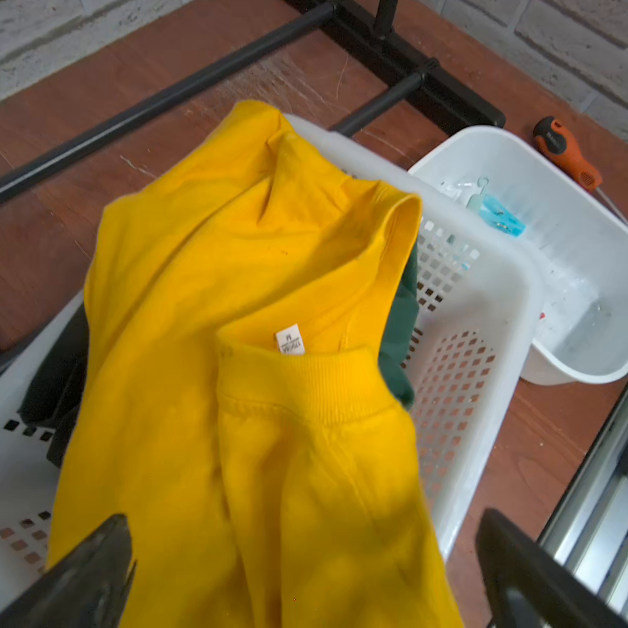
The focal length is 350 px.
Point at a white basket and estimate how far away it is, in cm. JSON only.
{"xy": [609, 284], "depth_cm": 36.4}
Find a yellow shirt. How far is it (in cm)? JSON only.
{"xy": [249, 450], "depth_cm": 13.9}
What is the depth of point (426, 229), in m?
0.29
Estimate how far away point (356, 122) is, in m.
0.40
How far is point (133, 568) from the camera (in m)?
0.13
